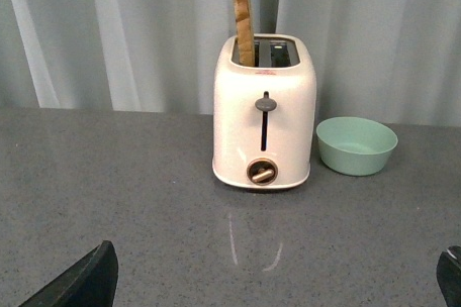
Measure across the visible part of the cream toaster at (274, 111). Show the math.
True span ≈ 12.5 cm
Edges: (213, 111), (313, 112)
Span in pixels = sqrt((313 - 213)^2 + (112 - 111)^2) = 100 px
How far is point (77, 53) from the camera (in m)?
0.746
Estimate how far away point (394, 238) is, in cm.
47.9
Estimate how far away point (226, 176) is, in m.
0.542
